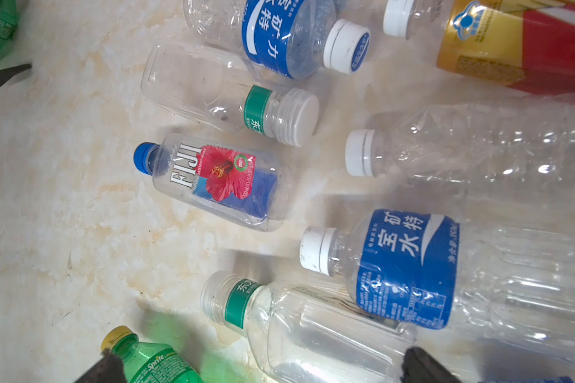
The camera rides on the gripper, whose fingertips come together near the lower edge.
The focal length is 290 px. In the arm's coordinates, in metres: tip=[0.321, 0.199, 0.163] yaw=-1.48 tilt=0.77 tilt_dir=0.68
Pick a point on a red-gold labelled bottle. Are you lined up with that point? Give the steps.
Red-gold labelled bottle: pixel (557, 25)
Going straight down, the gripper lands at: (335, 307)
Offset right in the image ≈ 0.117 m
Offset up in the image ≈ 0.135 m
Image right, in the arm's axes = (cos(yaw), sin(yaw)) = (cos(-1.48), sin(-1.48)) = (0.091, -0.996)
Image up, in the arm's axes = (-sin(yaw), cos(yaw)) = (0.996, 0.091)
Move = offset right · image right + offset up · image up = 0.117 · (0.091, -0.996) + 0.135 · (0.996, 0.091) = (0.145, -0.104) m
Goal = tip + move = (0.321, 0.199) + (0.145, -0.104) = (0.466, 0.095) m
Length of the move = √(0.145² + (-0.104)²) = 0.178 m
Lined up (within 0.02 m)? 0.178 ≥ 0.02, so no
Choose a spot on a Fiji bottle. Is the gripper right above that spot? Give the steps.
Fiji bottle: pixel (220, 180)
Going straight down, the gripper lands at: (335, 307)
Offset right in the image ≈ -0.087 m
Offset up in the image ≈ 0.087 m
Image right, in the arm's axes = (cos(yaw), sin(yaw)) = (cos(-1.48), sin(-1.48)) = (0.091, -0.996)
Image up, in the arm's axes = (-sin(yaw), cos(yaw)) = (0.996, 0.091)
Move = offset right · image right + offset up · image up = -0.087 · (0.091, -0.996) + 0.087 · (0.996, 0.091) = (0.079, 0.095) m
Goal = tip + move = (0.321, 0.199) + (0.079, 0.095) = (0.400, 0.294) m
Length of the move = √(0.079² + 0.095²) = 0.124 m
Lined up (within 0.02 m)? 0.124 ≥ 0.02, so no
